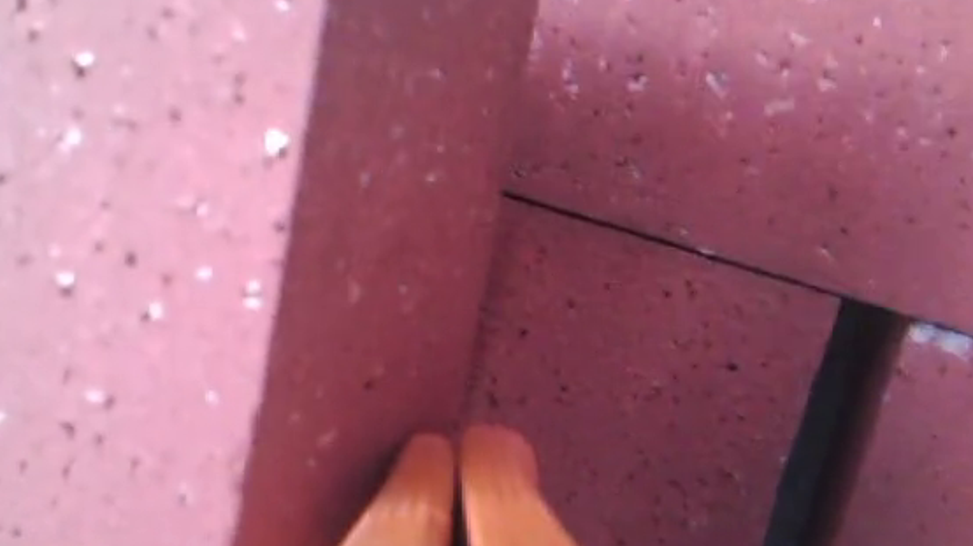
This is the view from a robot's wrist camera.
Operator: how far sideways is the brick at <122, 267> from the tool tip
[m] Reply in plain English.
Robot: Best guess: 0.037 meters left.
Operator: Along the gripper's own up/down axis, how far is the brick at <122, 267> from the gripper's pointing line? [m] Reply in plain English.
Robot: Approximately 0.039 meters up.
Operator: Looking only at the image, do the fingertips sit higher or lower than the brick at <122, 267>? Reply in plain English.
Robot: The fingertips are lower in the image.
